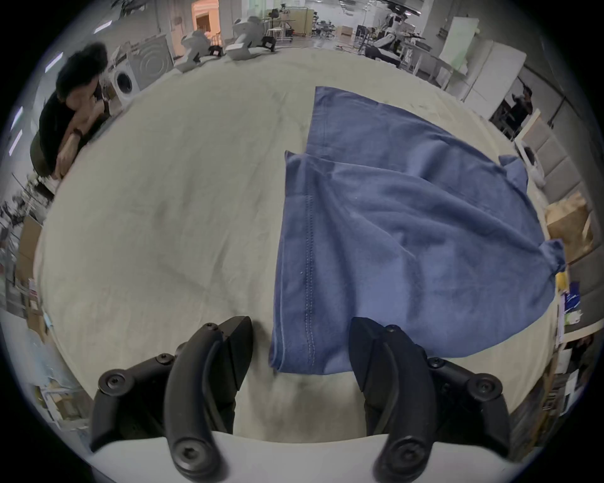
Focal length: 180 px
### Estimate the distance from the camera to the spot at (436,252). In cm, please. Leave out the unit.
15.8

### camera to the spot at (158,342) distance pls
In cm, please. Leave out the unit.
9.3

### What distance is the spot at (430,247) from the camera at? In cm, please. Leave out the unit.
16.0

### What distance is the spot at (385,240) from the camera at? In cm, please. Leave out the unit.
15.6

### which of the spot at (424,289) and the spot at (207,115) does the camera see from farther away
spot at (207,115)

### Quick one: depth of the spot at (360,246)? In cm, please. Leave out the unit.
15.7

